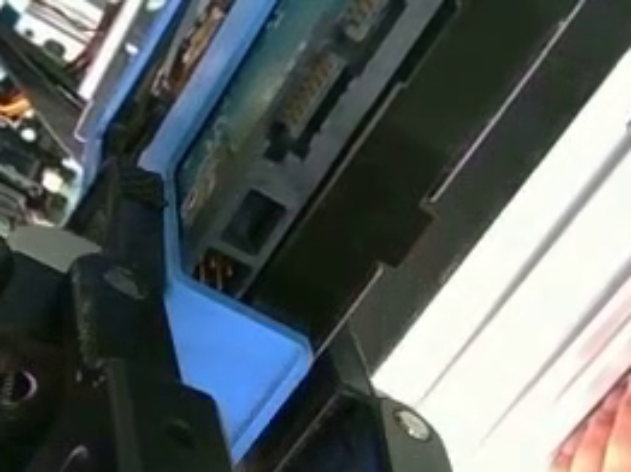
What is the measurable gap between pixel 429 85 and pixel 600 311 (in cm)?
36.2

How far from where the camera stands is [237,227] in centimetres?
13.6

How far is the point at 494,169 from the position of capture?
0.797 ft

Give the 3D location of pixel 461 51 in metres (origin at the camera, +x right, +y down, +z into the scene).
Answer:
(0.018, -0.023, 0.128)

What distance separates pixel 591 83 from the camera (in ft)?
0.78

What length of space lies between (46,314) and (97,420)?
0.03 metres

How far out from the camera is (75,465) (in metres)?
0.09

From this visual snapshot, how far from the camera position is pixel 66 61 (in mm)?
330

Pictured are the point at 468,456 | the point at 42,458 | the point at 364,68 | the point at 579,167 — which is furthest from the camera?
the point at 468,456

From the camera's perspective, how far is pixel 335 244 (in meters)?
0.14

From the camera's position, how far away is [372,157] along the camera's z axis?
13.3 centimetres

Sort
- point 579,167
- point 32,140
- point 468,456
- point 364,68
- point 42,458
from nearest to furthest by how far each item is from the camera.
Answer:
point 42,458, point 364,68, point 32,140, point 579,167, point 468,456

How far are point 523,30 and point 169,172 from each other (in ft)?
0.20

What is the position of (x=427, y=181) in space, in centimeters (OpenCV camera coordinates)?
(1.5, -0.7, 13.5)

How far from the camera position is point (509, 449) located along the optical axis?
0.49 meters

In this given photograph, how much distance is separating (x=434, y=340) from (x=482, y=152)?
0.23m

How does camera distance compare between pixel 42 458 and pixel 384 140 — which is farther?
pixel 384 140

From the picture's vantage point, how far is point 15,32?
1.064 feet

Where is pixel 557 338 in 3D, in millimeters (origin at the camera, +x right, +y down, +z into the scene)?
(112, 49, 472)

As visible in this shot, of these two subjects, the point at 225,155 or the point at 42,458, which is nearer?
the point at 42,458

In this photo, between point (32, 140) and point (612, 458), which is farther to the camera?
point (612, 458)

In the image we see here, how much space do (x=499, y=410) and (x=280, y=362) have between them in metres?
0.38
